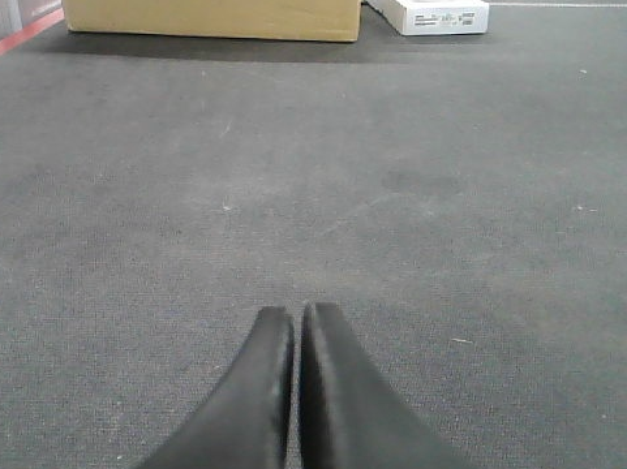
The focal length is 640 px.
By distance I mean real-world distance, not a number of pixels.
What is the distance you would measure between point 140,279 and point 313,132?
0.293 metres

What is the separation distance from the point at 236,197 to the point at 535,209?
0.238 meters

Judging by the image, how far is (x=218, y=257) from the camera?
444 millimetres

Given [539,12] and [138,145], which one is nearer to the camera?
[138,145]

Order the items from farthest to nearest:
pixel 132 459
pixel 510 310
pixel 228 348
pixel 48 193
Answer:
pixel 48 193, pixel 510 310, pixel 228 348, pixel 132 459

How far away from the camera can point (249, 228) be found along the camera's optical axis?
47.7 cm

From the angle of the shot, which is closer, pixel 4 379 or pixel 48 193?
pixel 4 379

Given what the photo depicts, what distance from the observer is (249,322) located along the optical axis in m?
0.383

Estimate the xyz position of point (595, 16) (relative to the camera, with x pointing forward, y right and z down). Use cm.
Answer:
(117.7, 51.9, -40.3)

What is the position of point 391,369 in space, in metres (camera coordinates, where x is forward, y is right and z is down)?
(0.351, 0.042, 0.072)

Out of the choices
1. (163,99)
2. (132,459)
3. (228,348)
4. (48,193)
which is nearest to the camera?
(132,459)

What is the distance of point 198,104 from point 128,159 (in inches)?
6.39

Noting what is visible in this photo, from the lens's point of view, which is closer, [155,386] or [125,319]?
[155,386]

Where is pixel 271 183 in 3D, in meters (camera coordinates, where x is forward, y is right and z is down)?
(0.546, -0.035, -0.044)

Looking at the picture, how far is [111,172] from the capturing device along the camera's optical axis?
558 millimetres

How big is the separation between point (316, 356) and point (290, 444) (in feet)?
0.052

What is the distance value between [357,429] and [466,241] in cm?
40.4

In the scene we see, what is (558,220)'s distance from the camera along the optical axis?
19.62 inches

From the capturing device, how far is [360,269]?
0.435 m

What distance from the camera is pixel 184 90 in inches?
30.01

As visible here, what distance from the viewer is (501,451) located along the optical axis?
12.15 inches

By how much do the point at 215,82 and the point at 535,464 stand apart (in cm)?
61.1

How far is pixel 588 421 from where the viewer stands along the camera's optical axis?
0.325 m
